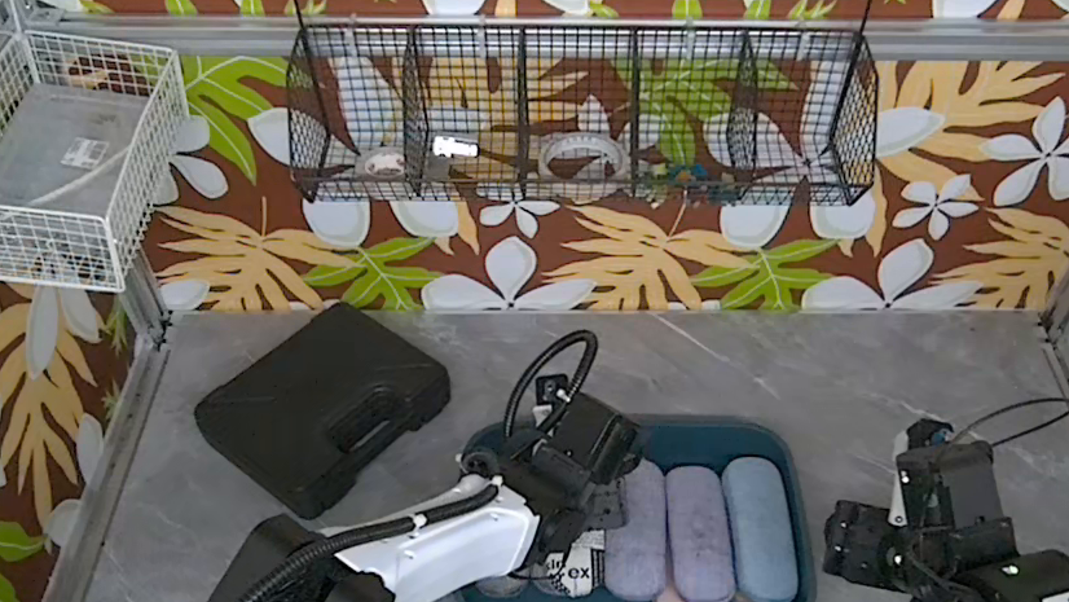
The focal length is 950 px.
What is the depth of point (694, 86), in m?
0.976
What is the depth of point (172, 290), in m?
1.233
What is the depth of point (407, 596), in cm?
56.6
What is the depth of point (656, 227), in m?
1.167
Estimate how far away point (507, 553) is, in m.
0.673
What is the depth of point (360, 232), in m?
1.169
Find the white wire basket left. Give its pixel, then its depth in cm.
(40, 157), 86.4 cm
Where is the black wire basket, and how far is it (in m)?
(416, 95), 0.978 m
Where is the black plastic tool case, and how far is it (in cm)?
(321, 400), 107.0 cm
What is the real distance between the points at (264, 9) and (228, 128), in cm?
15.8
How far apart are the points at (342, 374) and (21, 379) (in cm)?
32.5
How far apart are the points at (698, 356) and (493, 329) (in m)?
0.278
